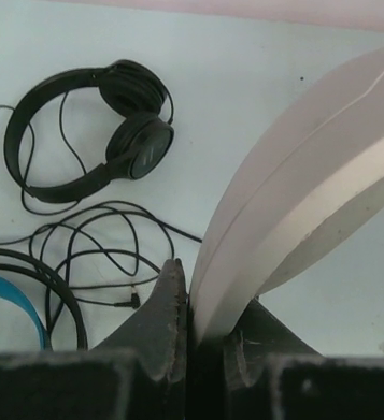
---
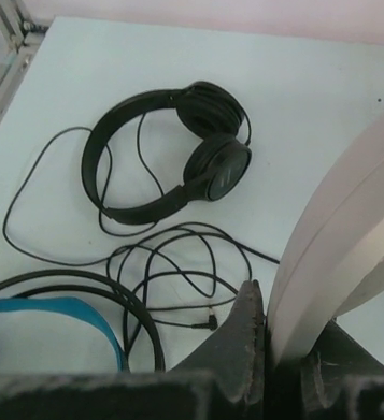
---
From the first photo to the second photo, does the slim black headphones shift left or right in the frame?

right

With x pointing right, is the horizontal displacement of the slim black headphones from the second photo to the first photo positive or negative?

negative

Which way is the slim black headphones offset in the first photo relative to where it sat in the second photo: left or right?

left

